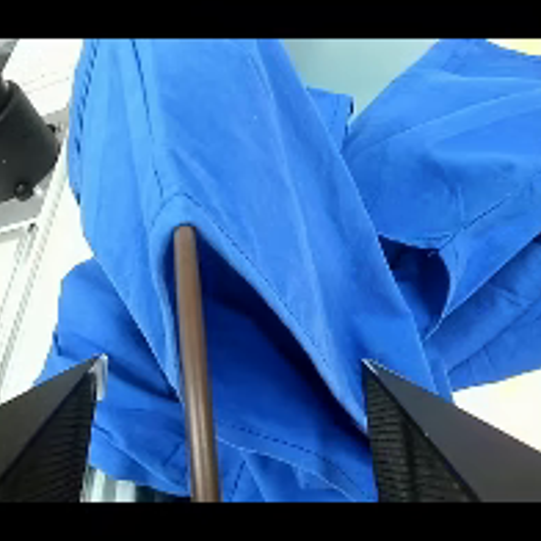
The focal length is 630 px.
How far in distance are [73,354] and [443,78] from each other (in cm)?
28.5

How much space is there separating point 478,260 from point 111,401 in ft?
0.732

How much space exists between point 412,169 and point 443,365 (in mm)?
106

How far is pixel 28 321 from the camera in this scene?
0.508 meters

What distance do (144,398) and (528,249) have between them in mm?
236

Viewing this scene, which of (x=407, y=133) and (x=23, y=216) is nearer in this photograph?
(x=407, y=133)

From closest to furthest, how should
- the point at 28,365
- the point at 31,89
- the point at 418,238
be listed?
the point at 418,238 → the point at 28,365 → the point at 31,89

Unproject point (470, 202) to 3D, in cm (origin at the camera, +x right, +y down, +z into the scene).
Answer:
(9.7, -3.3, 31.8)

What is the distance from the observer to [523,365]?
35.6cm

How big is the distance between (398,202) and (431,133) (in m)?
0.045

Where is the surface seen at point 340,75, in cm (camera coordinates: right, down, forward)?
(6.6, -18.3, 61.5)

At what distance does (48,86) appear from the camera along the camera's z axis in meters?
0.822

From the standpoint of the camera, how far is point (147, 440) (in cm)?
36.8

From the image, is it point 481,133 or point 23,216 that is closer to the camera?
point 481,133

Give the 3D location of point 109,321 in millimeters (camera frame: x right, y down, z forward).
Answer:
(-105, 33, 405)

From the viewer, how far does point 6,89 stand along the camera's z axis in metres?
0.610

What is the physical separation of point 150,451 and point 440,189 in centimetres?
21.8

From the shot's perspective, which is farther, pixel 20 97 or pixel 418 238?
pixel 20 97

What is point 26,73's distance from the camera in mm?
884

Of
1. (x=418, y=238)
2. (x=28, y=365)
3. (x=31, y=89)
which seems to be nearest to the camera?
(x=418, y=238)

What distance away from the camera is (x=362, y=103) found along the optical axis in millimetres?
572

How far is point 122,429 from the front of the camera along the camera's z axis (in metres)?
0.370

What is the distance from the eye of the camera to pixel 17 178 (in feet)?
2.008
